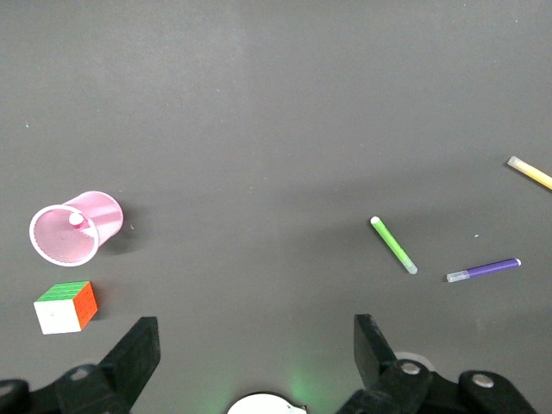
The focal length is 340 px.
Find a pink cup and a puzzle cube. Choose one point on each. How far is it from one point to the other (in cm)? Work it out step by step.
Pink cup: pixel (67, 232), depth ≈ 49.9 cm
Puzzle cube: pixel (67, 306), depth ≈ 52.4 cm
Difference across the image ≈ 12.0 cm
Depth difference = 52.4 - 49.9 = 2.5 cm
Straight-line distance = sqrt(difference across the image^2 + depth difference^2) = sqrt(12.0^2 + 2.5^2) = 12.3 cm
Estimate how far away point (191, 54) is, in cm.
48.0
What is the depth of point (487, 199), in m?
0.565
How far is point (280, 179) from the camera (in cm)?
54.1
